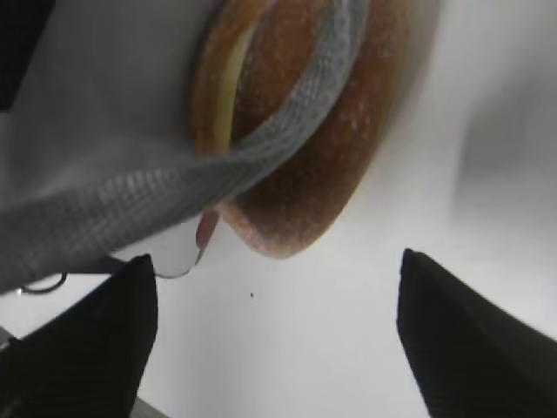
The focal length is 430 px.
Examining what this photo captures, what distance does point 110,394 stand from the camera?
0.295ft

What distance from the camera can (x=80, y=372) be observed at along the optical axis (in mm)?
77

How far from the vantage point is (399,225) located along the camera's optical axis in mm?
178

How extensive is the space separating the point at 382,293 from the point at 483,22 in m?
0.11

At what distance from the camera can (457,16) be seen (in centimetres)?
15.5

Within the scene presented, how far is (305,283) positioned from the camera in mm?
209

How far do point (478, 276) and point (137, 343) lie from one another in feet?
0.41

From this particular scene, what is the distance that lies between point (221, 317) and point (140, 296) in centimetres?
14.6

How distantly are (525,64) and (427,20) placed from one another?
38 mm

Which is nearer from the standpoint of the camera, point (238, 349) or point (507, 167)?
point (507, 167)

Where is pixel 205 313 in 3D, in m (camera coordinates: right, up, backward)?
(-0.044, -0.071, -0.251)

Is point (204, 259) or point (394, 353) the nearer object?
point (394, 353)

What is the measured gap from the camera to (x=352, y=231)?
0.19 m

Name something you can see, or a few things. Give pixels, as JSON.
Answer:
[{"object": "grey webbing handle", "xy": [261, 148]}]

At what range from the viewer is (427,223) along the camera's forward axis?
171mm

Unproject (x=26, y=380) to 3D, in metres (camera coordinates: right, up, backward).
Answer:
(-0.038, -0.028, -0.065)

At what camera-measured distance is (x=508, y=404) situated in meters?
0.07

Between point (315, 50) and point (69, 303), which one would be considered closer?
point (315, 50)
